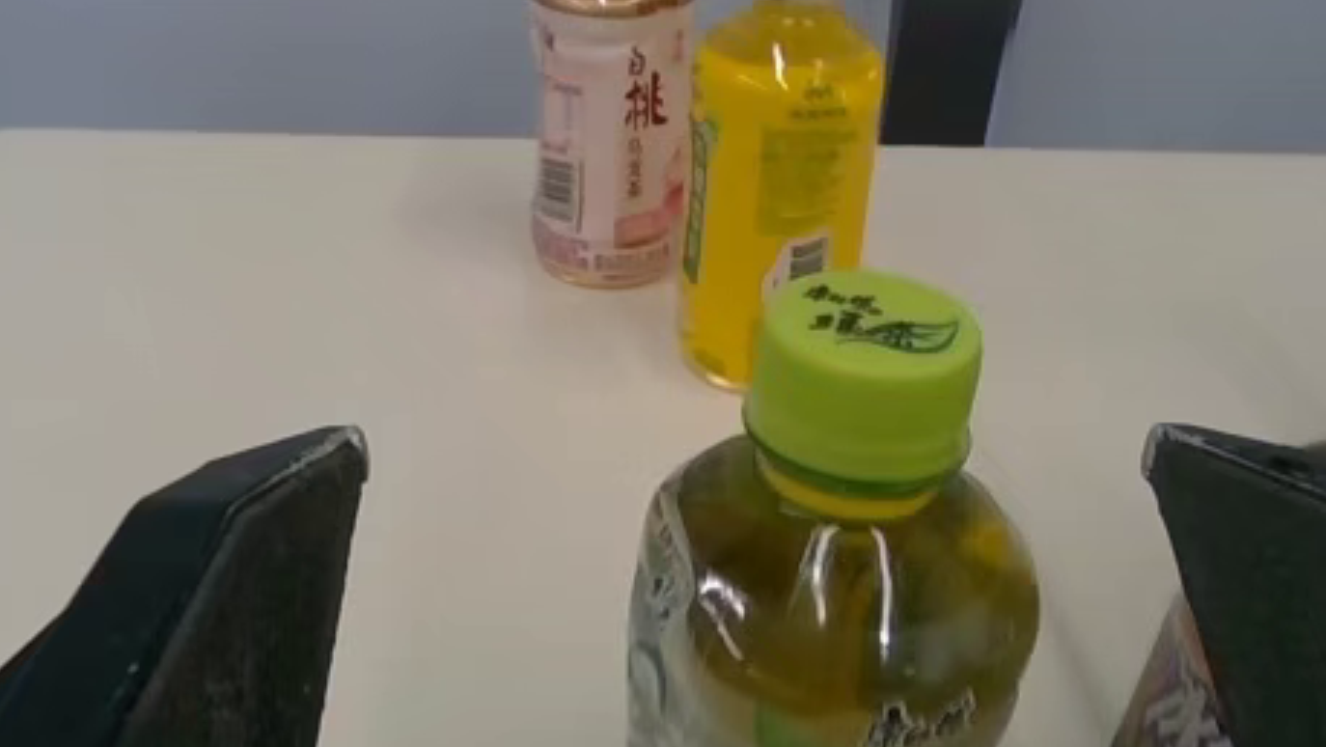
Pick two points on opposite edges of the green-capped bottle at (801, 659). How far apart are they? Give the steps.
Physical size: about 5.8 cm
Opposite edges: (629, 653), (1026, 667)
Size in pixels = sqrt((1026 - 629)^2 + (667 - 653)^2) = 397 px
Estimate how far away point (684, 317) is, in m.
0.402
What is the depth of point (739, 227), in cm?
36.3
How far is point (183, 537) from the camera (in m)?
0.073
